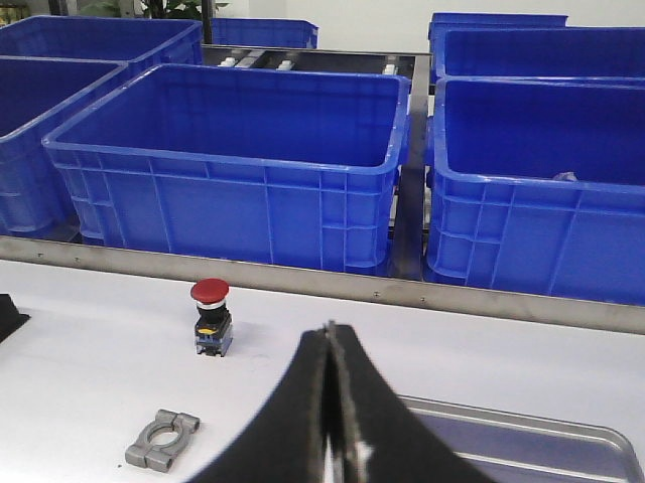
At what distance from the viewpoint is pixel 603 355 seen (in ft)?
1.73

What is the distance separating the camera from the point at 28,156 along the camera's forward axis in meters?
0.64

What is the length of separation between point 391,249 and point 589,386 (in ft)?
0.85

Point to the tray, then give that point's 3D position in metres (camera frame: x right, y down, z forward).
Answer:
(544, 447), at (0.189, 0.183, 0.420)

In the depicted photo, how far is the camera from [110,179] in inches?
23.78

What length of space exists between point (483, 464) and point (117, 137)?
0.63m

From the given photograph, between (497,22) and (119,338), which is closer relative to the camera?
(119,338)

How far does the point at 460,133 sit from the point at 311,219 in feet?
1.12

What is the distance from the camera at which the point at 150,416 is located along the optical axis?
1.483 ft

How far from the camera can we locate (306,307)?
600 millimetres

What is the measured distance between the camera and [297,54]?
1.43m

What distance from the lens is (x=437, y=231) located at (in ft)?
1.87

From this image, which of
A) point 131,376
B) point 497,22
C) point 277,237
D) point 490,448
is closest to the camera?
point 490,448

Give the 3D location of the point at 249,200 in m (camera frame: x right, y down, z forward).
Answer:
(-0.082, -0.034, 0.581)

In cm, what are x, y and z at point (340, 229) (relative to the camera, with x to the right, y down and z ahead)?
(2.4, 0.0, 57.7)

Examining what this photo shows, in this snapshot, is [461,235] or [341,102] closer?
[461,235]

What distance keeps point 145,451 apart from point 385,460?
400mm

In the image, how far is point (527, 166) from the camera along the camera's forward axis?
31.31 inches
